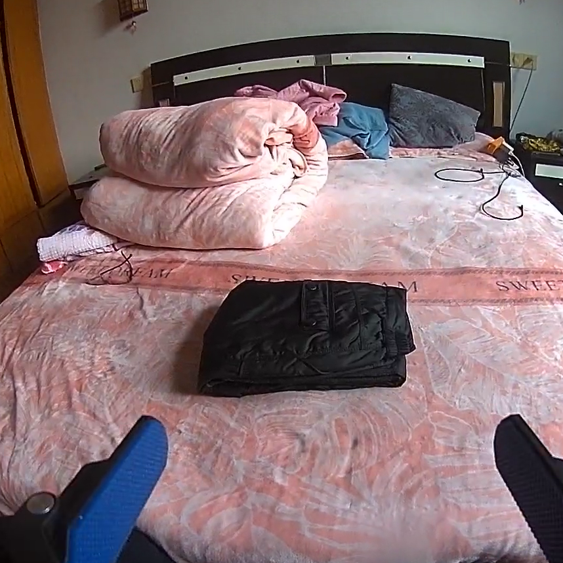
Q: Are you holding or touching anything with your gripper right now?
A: No, my gripper is open and isn't holding anything.
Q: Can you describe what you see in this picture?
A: A folded black garment lies in front of a rolled-up pink quilt, with a blue cloth, a dark gray pillow and some cables farther back near a dark headboard.
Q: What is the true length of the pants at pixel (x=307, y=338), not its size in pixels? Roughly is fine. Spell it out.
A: Thirteen inches
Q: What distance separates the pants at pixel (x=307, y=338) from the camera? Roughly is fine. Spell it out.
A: Twenty-four inches
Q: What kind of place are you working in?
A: I'm in a bedroom, facing a bed with a pink and white patterned cover.
